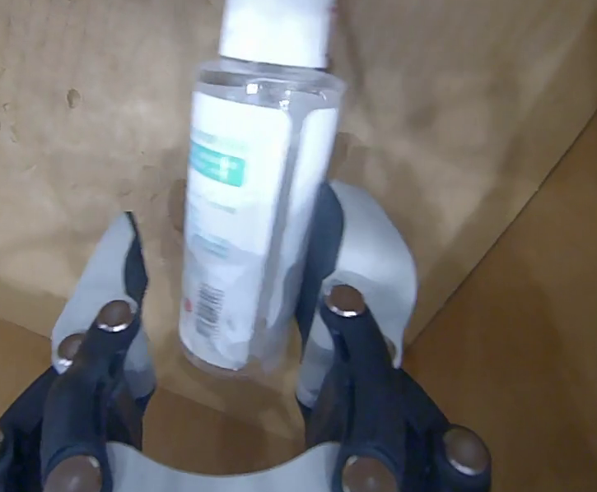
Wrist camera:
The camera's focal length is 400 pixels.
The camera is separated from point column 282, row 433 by 20.7 centimeters.
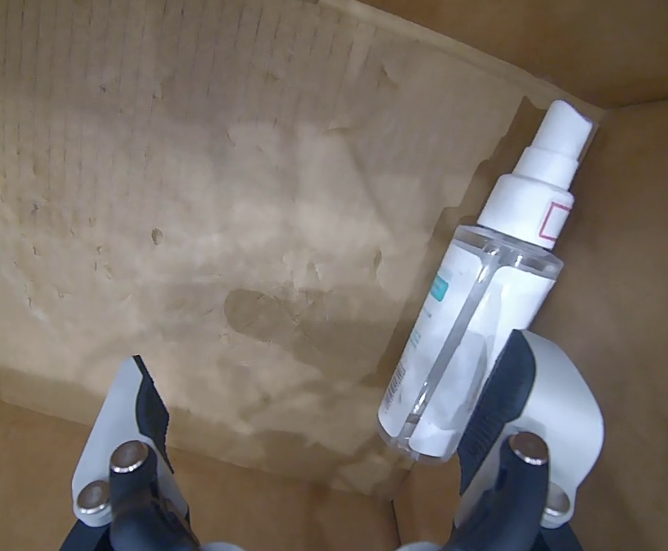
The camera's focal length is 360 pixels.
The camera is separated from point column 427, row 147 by 14.3 centimeters.
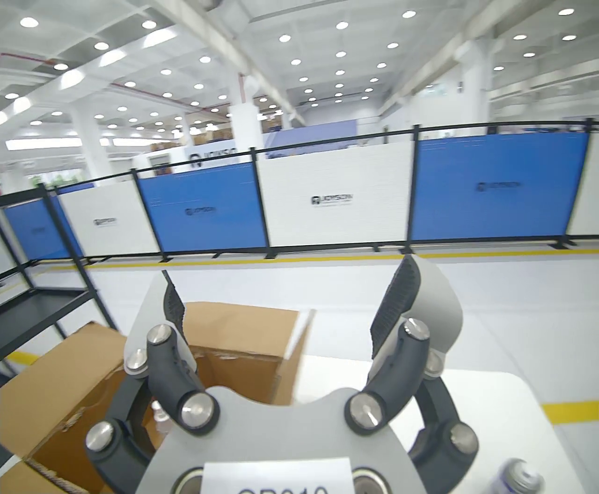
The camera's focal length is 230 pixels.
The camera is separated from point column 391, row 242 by 233.4 centimeters.
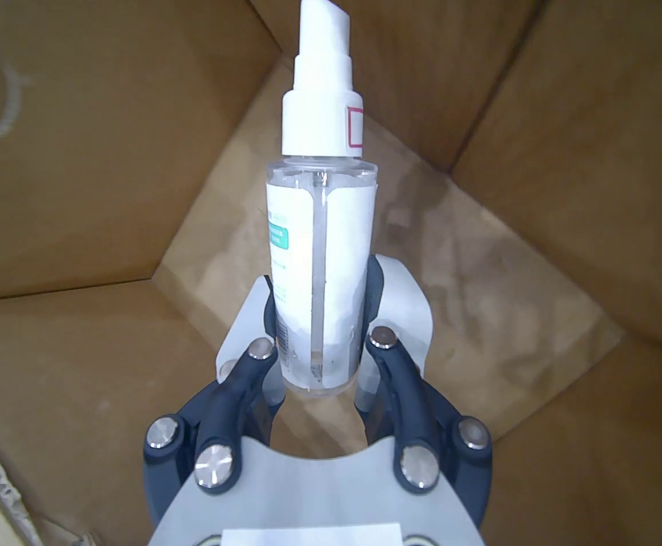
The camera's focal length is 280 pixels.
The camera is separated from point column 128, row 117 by 13.3 centimeters.
